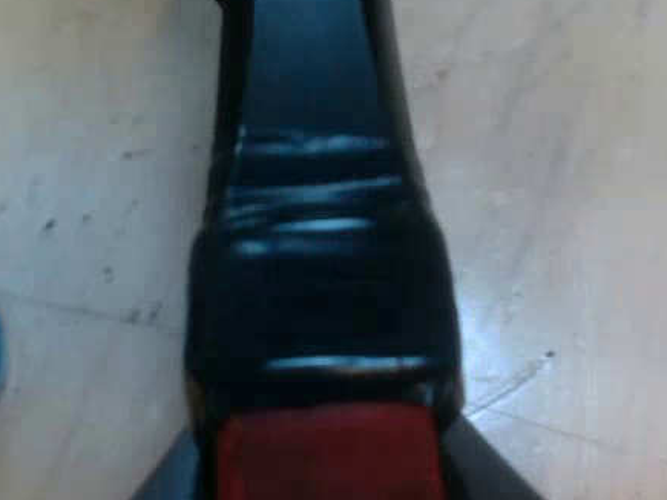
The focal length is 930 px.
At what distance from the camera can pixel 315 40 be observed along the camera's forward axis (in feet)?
0.360

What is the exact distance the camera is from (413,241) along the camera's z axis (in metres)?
0.095

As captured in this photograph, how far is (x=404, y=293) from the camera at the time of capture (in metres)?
0.092

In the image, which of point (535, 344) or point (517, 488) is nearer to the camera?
point (517, 488)

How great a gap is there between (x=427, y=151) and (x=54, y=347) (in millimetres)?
101

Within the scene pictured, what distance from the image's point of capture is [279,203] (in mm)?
98

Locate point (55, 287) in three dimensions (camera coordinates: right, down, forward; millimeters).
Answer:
(-66, 9, 218)

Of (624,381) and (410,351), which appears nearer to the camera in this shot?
(410,351)

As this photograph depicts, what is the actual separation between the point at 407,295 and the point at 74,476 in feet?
0.466

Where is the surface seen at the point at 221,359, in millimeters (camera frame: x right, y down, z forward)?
(-11, 11, 88)

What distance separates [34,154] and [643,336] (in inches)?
5.97

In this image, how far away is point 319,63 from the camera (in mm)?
108

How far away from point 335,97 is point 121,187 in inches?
5.11

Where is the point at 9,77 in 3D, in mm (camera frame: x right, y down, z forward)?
(-81, -43, 230)

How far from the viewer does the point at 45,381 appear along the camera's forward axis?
0.700ft

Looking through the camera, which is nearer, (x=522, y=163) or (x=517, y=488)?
(x=517, y=488)

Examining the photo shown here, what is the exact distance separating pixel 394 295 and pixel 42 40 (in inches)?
6.74

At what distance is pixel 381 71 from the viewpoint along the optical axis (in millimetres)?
107

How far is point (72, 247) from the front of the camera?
0.221 meters

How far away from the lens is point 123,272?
0.220 meters

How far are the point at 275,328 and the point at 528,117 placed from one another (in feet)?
0.518
